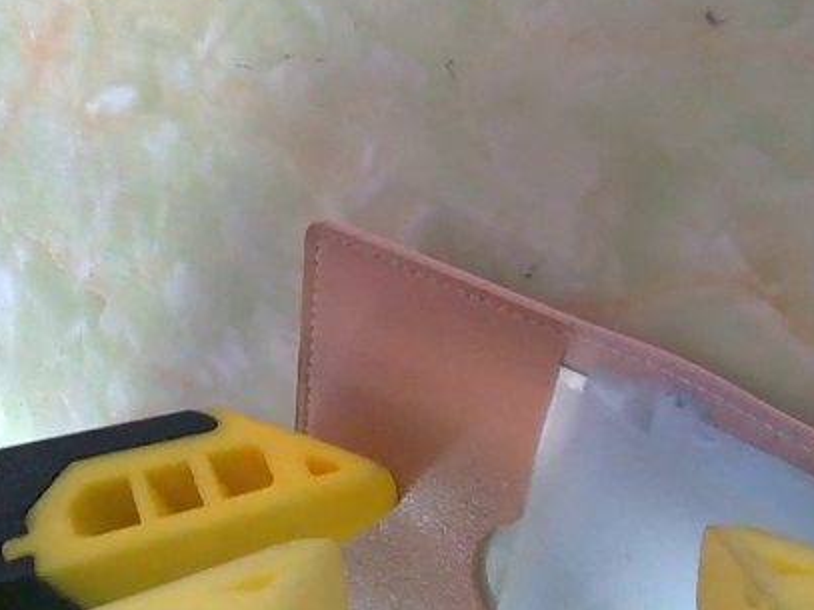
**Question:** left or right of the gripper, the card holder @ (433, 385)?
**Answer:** left

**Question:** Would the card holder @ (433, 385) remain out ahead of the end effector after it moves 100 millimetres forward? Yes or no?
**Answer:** No

